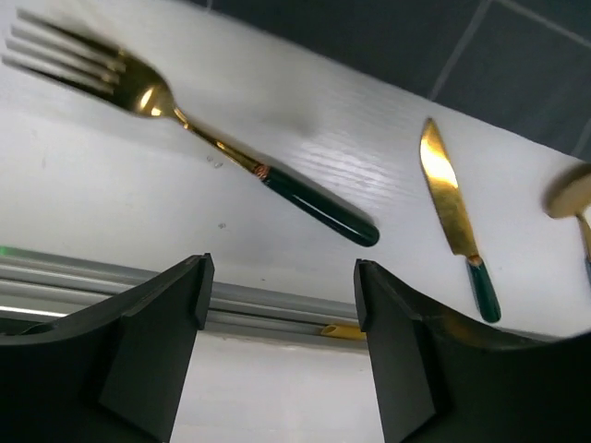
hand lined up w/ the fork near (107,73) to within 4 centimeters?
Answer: No
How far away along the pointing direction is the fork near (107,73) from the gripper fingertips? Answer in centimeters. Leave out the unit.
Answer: 5.7
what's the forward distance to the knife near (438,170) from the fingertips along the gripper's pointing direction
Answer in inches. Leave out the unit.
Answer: 2.8
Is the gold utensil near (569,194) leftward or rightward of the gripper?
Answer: right
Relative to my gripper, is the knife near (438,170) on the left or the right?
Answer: right
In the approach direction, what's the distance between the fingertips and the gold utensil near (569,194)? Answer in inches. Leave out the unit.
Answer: 2.7
